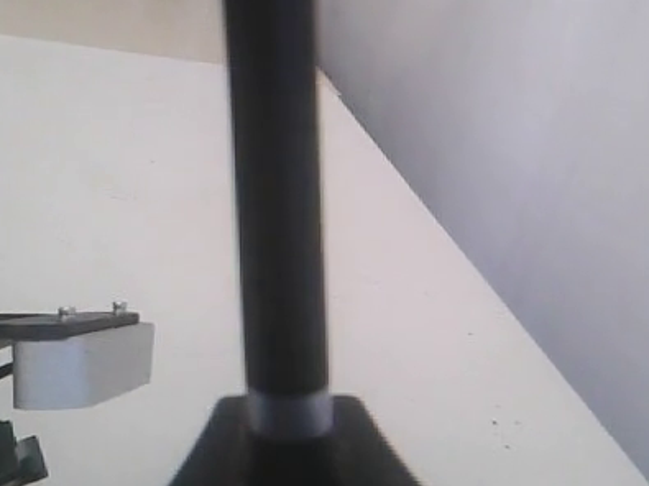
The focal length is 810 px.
Point (174,117) and point (551,87): distance? I need it in millimeters. Reply in plain English. -> Straight line: 373 mm.
Between point (526,352) and point (133,348), which is nearer the lens? Reply in plain English. -> Point (133,348) sits closer.
Camera-to-point (174,117) range? I need it in millimeters. Reply in plain English. -> Approximately 842 mm.
What's the depth to point (171,399)? I need it in millimeters. Reply in plain English. -> It's roughly 449 mm from the lens.
Point (171,399) and point (526,352): distance? I need it in millimeters. Reply in plain English. -> Straight line: 271 mm.
